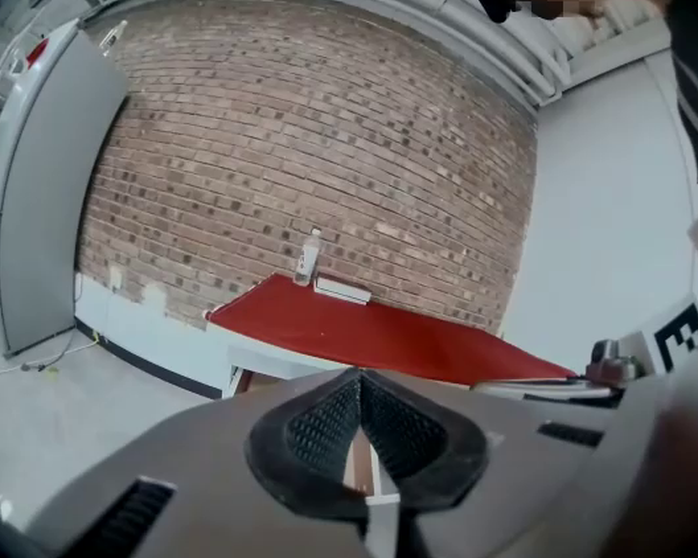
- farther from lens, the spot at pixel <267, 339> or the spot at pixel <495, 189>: the spot at pixel <495, 189>
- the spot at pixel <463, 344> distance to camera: 627 mm
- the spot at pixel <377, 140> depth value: 832 mm
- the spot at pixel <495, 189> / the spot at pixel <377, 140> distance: 793 mm
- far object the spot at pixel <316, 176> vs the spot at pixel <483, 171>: the spot at pixel <483, 171>
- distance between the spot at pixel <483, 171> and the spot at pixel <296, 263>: 1186 mm
